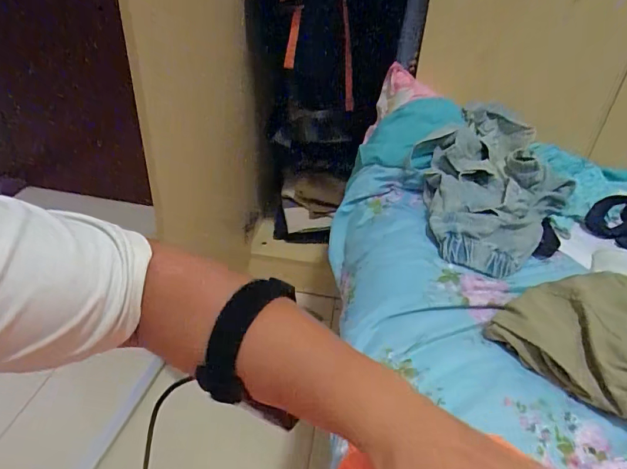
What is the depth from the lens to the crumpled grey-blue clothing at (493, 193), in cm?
72.0
